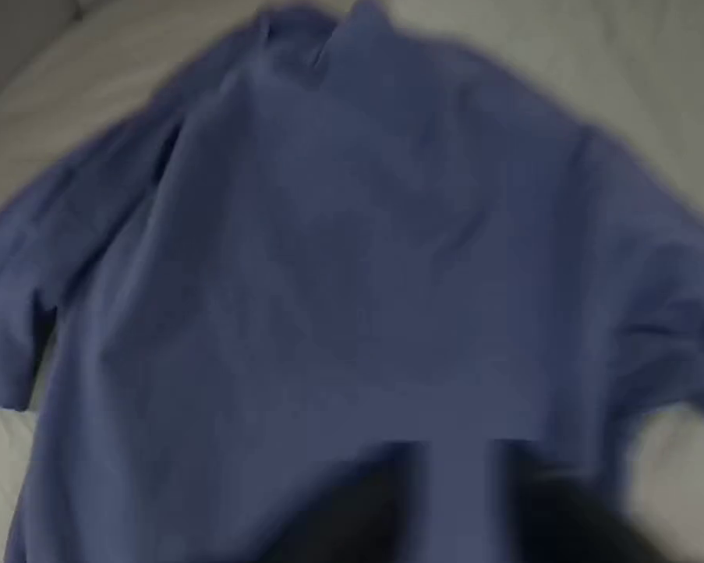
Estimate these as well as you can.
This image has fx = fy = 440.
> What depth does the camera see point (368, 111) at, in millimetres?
Approx. 253 mm.
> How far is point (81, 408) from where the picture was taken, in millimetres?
Approx. 185 mm.
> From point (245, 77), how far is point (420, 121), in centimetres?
Approx. 11.2 cm.
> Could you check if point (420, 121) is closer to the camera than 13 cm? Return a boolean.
False
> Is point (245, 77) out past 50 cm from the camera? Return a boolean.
False
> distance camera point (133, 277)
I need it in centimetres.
Approx. 20.2 cm.
